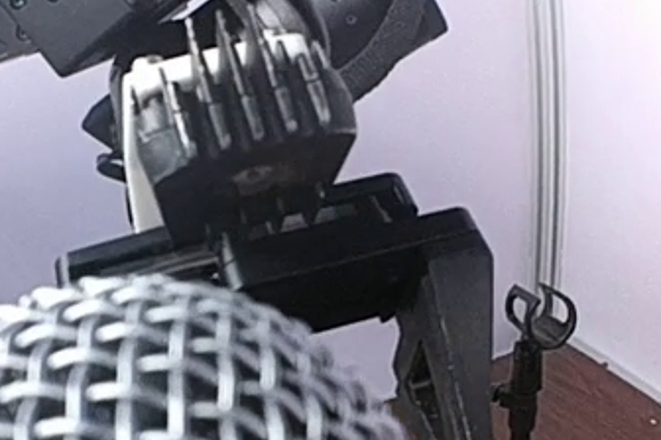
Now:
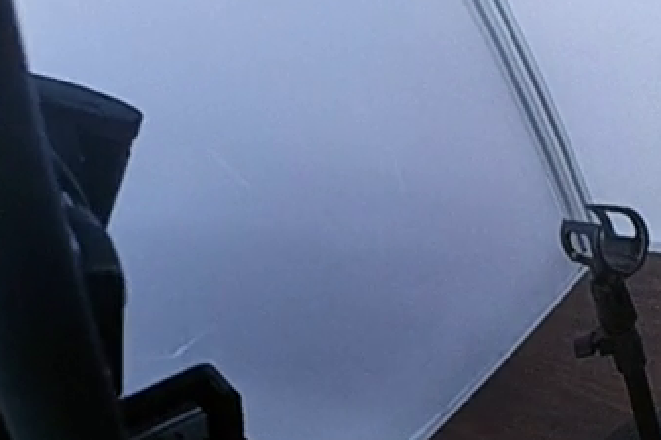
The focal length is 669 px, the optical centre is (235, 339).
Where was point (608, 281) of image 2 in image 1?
[530, 349]
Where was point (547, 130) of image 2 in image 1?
[548, 216]
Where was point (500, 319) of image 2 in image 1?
hidden
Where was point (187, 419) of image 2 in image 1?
moved
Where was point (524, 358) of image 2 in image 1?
hidden
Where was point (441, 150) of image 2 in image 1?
[450, 190]
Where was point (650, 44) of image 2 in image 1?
out of view
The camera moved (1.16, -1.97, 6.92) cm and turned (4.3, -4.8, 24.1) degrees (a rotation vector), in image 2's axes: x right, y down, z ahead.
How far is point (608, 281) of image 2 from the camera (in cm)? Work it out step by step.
Same point in image 1: (530, 349)
Lens distortion: too large to triangulate
Depth ~ 35.5 cm
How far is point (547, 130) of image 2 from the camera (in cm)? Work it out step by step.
Same point in image 1: (548, 216)
Lens distortion: too large to triangulate
Depth ~ 67.7 cm
